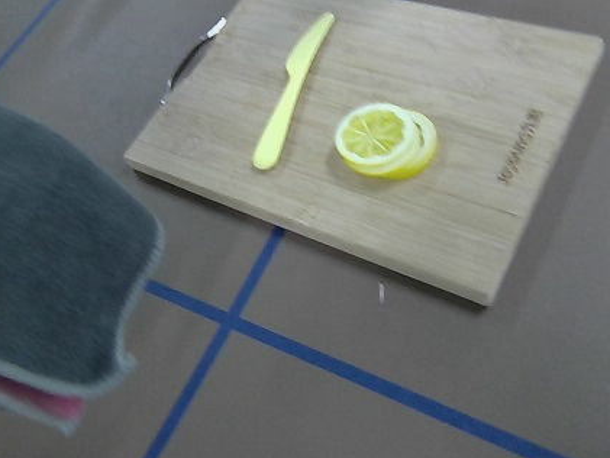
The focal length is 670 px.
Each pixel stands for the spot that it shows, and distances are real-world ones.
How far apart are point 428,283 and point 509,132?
0.443ft

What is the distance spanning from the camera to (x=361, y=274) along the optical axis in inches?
18.96

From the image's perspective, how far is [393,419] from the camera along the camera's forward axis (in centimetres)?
41.9

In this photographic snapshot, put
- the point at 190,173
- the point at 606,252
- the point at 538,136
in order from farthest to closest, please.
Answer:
the point at 190,173, the point at 538,136, the point at 606,252

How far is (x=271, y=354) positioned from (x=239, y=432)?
56mm

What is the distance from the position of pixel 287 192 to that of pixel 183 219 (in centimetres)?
9.4

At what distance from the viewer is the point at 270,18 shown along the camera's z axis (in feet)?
2.130

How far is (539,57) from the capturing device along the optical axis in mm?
540

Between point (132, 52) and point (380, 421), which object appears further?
point (132, 52)

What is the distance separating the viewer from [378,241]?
0.475m

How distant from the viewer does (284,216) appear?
50.7 cm

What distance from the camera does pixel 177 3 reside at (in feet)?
2.358

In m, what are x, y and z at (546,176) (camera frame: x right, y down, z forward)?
(0.174, -0.038, 0.481)

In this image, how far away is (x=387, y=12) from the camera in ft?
2.006

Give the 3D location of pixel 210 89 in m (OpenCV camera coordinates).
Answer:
(-0.086, -0.127, 0.608)

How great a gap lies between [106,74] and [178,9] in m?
0.108

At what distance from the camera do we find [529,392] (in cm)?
40.9

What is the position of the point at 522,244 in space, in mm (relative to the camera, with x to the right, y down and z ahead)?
(149, 10, 459)

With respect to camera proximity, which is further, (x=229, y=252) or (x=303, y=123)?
(x=303, y=123)

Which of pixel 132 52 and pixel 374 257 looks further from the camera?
pixel 132 52

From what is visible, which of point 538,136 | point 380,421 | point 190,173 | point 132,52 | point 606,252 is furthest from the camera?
point 132,52

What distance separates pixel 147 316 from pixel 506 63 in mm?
349

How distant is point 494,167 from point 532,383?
158mm
